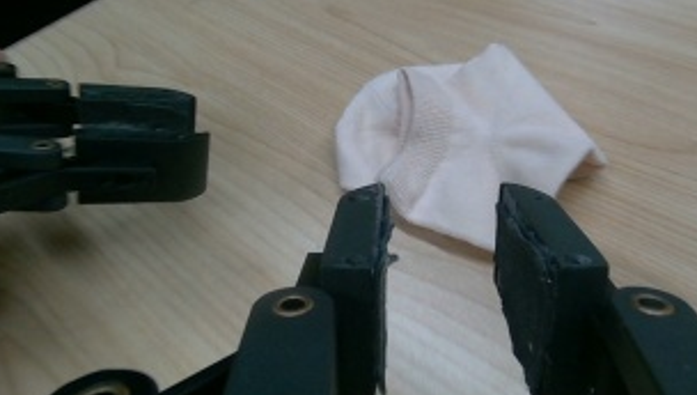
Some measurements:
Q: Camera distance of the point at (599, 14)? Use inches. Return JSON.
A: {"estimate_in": 9.7}
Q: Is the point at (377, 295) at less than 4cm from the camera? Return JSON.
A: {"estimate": false}
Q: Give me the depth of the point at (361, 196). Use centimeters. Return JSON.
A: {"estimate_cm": 9.7}
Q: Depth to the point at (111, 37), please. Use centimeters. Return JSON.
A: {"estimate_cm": 33.1}
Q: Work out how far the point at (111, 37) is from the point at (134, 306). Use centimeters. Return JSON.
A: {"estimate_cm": 20.7}
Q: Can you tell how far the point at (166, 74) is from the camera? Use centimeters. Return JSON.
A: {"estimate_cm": 29.0}
